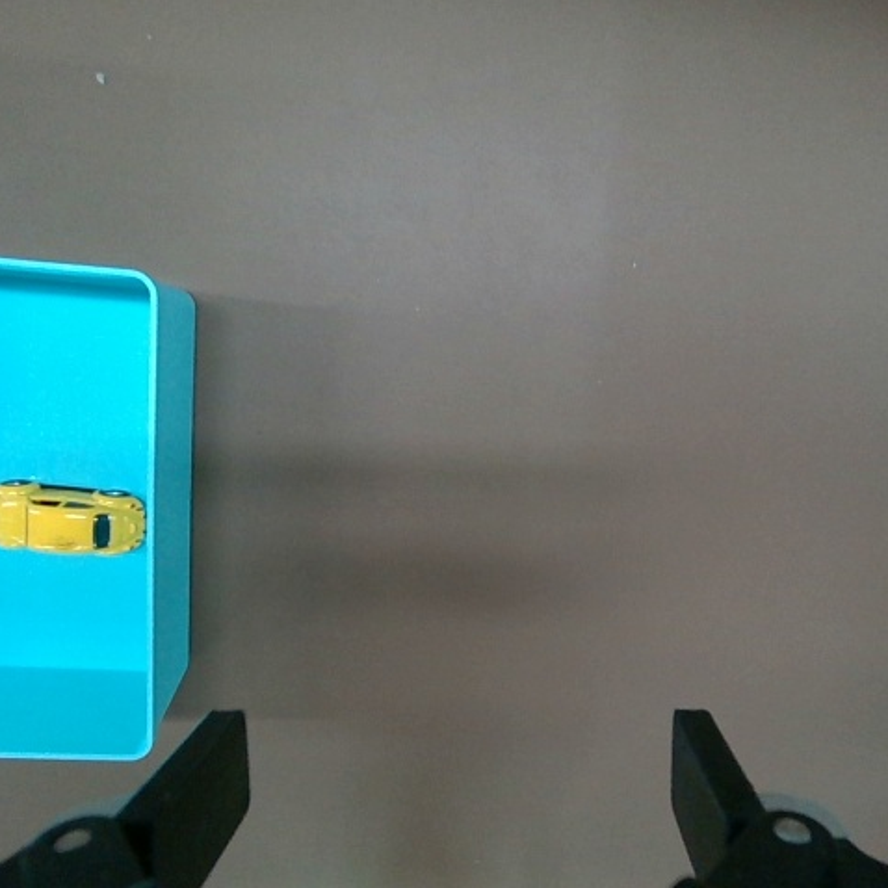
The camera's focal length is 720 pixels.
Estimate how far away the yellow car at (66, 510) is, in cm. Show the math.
True span ≈ 4.7 cm
Opposite edges: (62, 552), (69, 487)
Span in the image = √((69 − 62)² + (552 − 487)²) = 65 px
Depth = focal length × true span ÷ span in the image = 720 × 4.7 ÷ 65 = 52.1 cm
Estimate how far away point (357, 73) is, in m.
0.502
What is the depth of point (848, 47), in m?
0.530
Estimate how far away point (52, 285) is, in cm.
50.8
